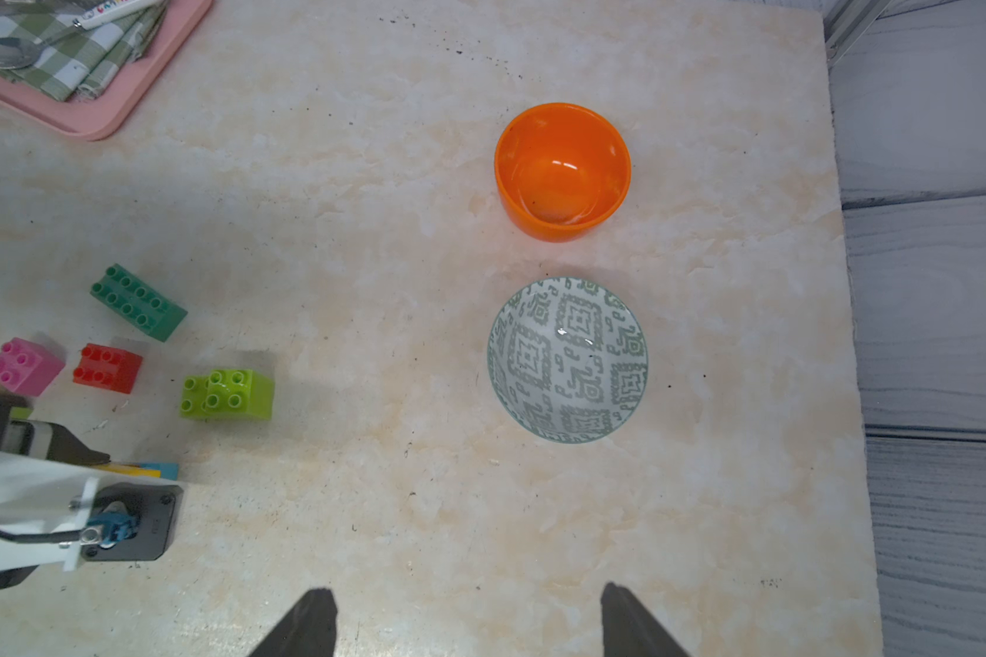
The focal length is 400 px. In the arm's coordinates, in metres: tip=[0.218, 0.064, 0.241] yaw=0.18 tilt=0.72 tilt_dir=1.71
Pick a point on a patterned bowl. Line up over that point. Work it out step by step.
Patterned bowl: pixel (566, 360)
Going straight down, the gripper lands at: (463, 517)
Error right in the picture ~ 0.082 m
Error up in the picture ~ 0.115 m
Picture right, in the arm's axes = (cos(yaw), sin(yaw)) = (cos(0.18), sin(0.18)) = (0.984, 0.179)
Picture up, in the arm's axes = (-sin(yaw), cos(yaw)) = (-0.179, 0.984)
Move = error right * picture right + error up * picture up = 0.082 * (0.984, 0.179) + 0.115 * (-0.179, 0.984) = (0.060, 0.128) m
New position = tip + move = (0.218, 0.064) + (0.060, 0.128) = (0.278, 0.192) m
Length of the move = sqrt(0.060**2 + 0.128**2) = 0.141 m
Lined up before moving (within 0.02 m)? 0.141 >= 0.02, so no
